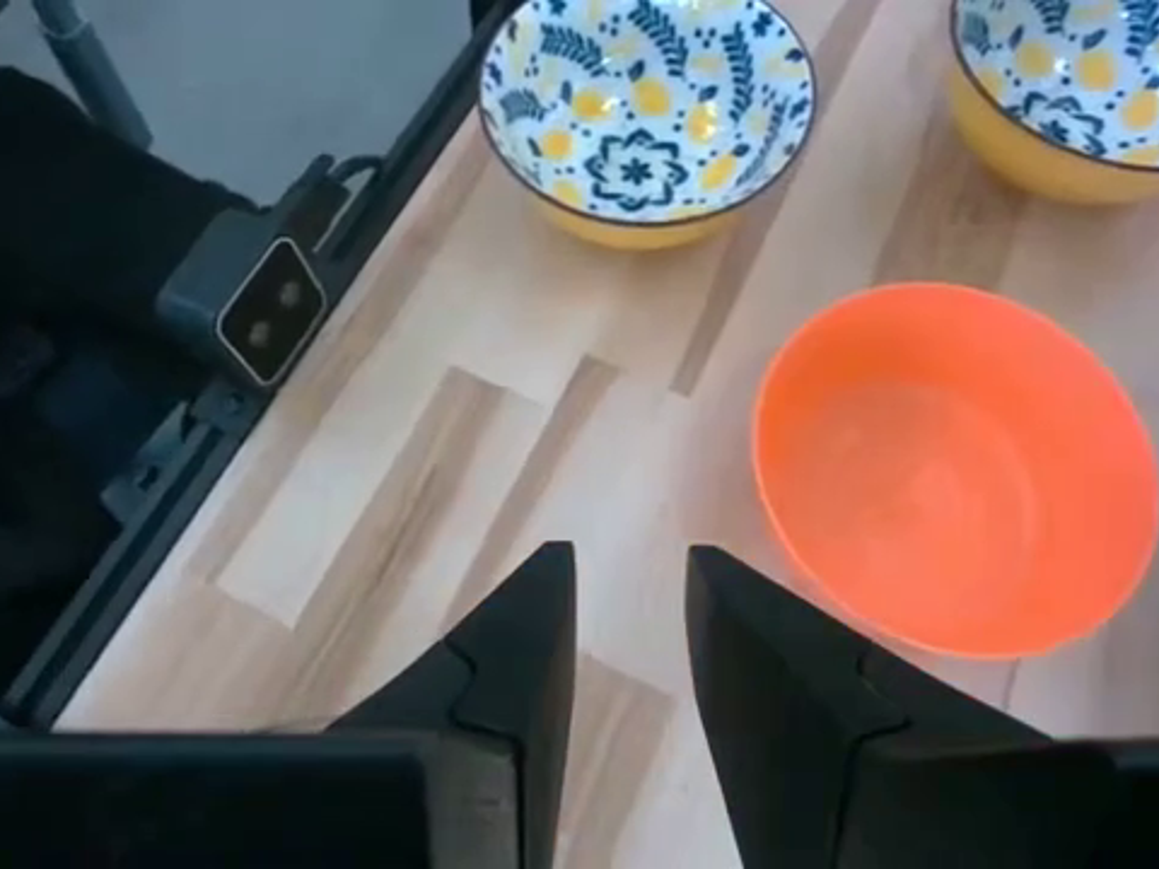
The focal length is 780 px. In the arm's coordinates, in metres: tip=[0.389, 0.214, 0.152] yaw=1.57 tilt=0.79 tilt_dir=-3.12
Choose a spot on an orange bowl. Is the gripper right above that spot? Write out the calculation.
Orange bowl: at (952, 447)
Going straight down, the gripper lands at: (602, 697)
Offset right in the image ~ 0.127 m
Offset up in the image ~ 0.083 m
Image right, in the arm's axes = (cos(yaw), sin(yaw)) = (cos(1.57), sin(1.57)) = (0.001, 1.000)
Image up, in the arm's axes = (-sin(yaw), cos(yaw)) = (-1.000, 0.001)
Move = offset right * image right + offset up * image up = 0.127 * (0.001, 1.000) + 0.083 * (-1.000, 0.001) = (-0.083, 0.127) m
Goal = tip + move = (0.389, 0.214) + (-0.083, 0.127) = (0.306, 0.341) m
Distance to move = sqrt((-0.083)**2 + 0.127**2) = 0.152 m
Lined up (within 0.02 m)? 0.152 >= 0.02, so no
